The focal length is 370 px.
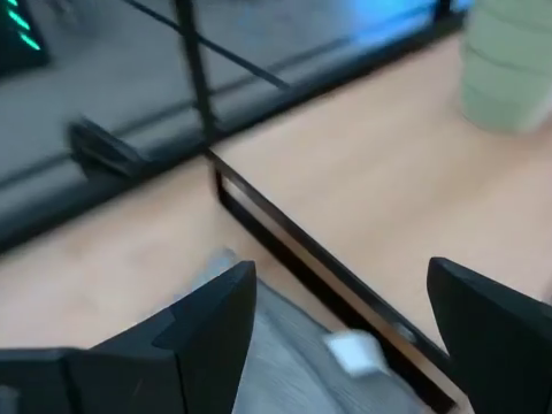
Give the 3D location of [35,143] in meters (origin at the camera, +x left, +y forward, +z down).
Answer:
(1.106, 1.805, -0.294)

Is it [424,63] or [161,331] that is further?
[424,63]

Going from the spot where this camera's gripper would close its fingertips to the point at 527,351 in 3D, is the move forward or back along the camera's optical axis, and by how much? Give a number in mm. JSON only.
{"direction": "back", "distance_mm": 47}

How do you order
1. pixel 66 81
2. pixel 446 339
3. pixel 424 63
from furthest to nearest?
pixel 66 81, pixel 424 63, pixel 446 339

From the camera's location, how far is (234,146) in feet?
0.831

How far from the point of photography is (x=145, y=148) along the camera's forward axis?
28.9 centimetres

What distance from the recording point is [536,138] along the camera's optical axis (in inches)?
9.62

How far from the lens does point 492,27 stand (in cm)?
21.4

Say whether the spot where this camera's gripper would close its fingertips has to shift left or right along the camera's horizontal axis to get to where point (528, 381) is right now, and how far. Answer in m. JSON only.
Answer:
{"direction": "right", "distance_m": 0.025}

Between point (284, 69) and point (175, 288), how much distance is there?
2.113m

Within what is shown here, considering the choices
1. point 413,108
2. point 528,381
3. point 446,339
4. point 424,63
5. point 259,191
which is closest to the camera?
point 528,381

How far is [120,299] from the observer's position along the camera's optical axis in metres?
0.223

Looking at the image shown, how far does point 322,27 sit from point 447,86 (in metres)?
2.594

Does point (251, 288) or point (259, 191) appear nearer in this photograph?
point (251, 288)

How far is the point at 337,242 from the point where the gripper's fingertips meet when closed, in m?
0.081

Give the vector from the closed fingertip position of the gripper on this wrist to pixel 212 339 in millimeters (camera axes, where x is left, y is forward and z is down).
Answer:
(31, -36, 5)

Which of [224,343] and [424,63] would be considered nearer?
[224,343]

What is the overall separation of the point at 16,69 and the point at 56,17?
2.697ft

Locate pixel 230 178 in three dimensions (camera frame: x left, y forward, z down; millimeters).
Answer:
(28, 241, -18)

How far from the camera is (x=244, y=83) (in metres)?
2.059

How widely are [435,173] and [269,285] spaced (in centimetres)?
12.4

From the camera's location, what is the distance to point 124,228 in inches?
10.25

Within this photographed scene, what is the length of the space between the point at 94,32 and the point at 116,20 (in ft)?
0.760

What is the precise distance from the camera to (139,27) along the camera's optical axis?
8.856 feet

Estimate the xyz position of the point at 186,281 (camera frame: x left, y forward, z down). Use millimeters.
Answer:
(54, 231, 45)

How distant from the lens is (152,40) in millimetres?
2537

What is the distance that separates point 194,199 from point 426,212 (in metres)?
0.163
